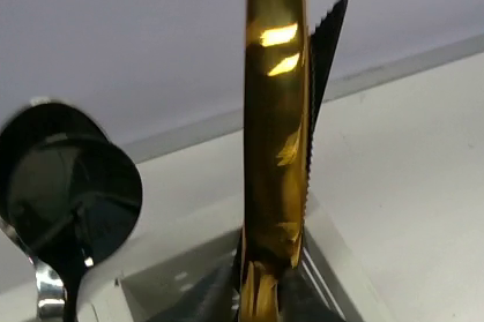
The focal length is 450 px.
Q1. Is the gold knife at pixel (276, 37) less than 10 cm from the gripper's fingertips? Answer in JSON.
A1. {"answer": true}

